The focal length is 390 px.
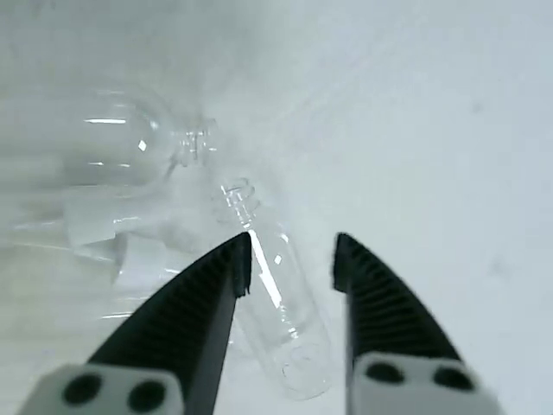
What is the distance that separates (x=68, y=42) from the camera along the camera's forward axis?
0.157 m

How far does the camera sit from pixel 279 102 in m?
0.190

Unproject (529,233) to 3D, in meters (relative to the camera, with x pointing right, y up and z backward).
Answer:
(0.168, -0.017, -0.267)

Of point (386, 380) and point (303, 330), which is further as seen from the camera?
point (303, 330)

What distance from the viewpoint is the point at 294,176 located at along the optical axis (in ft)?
0.658

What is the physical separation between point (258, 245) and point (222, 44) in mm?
98

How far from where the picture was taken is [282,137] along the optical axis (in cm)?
19.4

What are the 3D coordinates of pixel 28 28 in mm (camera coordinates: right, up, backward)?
(-100, 70, -152)

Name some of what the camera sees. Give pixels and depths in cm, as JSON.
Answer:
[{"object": "uncapped bottle", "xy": [282, 307], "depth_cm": 21.7}]

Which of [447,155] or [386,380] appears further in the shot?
[447,155]

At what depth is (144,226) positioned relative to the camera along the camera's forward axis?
179 millimetres

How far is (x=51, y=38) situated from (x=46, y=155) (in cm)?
4.7

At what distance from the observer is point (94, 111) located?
0.165 meters

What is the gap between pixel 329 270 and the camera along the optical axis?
22.1 cm

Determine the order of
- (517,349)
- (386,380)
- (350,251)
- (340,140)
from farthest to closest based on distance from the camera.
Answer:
(517,349) → (340,140) → (350,251) → (386,380)

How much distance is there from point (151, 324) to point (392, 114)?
0.168 m

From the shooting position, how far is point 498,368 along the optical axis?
0.954 feet

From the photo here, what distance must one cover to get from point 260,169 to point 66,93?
8.9cm
